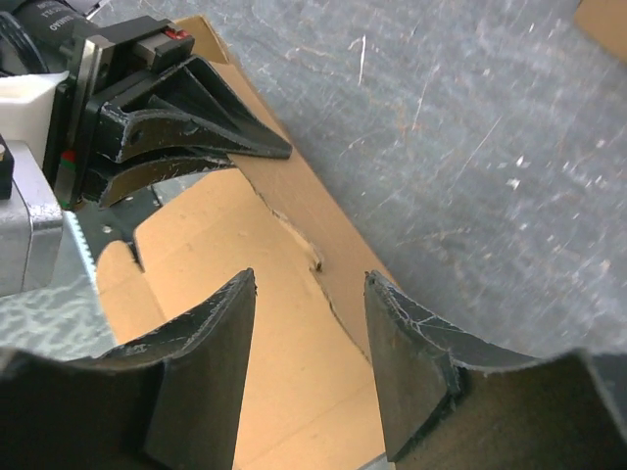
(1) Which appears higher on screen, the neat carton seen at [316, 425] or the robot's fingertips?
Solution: the robot's fingertips
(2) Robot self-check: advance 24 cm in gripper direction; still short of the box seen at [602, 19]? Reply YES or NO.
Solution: YES
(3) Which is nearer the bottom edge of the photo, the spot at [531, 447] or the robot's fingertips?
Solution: the spot at [531, 447]
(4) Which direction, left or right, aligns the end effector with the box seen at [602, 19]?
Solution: right
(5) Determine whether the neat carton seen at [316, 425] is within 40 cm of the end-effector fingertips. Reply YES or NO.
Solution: YES
